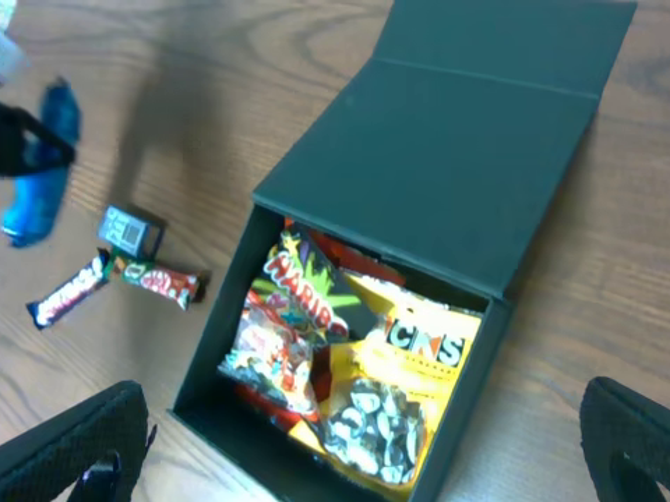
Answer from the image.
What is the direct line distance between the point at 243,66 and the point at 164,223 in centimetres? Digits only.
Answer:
19.5
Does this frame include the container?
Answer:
yes
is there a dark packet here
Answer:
yes
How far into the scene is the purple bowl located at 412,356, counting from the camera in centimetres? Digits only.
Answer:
purple bowl not found
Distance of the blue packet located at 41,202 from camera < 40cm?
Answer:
no
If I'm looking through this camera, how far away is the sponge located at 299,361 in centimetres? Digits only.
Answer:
no sponge in view
